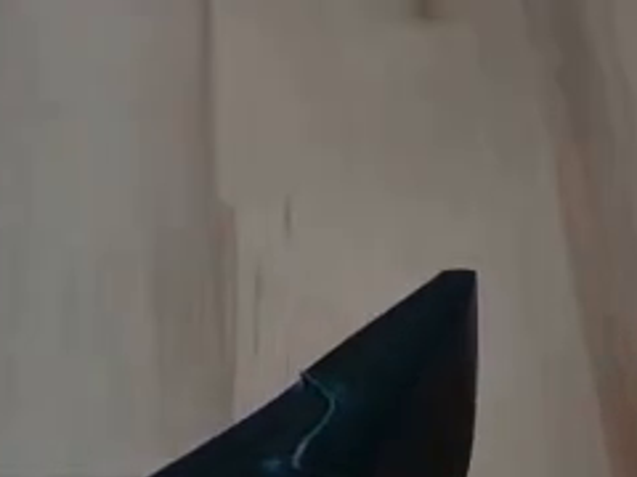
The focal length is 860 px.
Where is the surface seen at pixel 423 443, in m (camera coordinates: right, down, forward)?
(0.010, 0.018, 0.079)

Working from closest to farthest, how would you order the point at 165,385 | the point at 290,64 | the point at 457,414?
the point at 457,414, the point at 165,385, the point at 290,64

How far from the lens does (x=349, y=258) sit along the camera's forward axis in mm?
281

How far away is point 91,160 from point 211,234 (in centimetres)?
4.4

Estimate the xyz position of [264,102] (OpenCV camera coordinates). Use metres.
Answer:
(-0.017, -0.046, 0.298)

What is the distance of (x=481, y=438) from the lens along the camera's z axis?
263 millimetres

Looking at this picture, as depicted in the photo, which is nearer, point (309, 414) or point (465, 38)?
point (309, 414)

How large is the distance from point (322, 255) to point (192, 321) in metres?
0.043

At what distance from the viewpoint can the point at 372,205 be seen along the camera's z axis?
287 mm

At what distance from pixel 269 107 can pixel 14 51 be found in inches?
3.23

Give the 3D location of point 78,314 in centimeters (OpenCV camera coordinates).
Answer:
(-6.7, 2.1, 27.4)

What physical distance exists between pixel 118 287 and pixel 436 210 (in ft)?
0.326

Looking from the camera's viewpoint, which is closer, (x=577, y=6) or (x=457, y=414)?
(x=457, y=414)

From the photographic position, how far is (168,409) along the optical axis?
26.5cm

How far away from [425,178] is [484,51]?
57 mm

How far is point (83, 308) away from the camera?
0.275 meters

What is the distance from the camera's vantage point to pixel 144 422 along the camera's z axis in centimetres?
26.4

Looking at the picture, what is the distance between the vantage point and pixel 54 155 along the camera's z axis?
0.953ft

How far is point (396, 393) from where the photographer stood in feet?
0.239

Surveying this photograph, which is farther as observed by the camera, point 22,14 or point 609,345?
point 22,14

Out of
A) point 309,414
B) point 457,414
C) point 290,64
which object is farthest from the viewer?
point 290,64

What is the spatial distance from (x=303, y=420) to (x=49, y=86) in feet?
0.823

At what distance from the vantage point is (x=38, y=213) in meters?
0.284
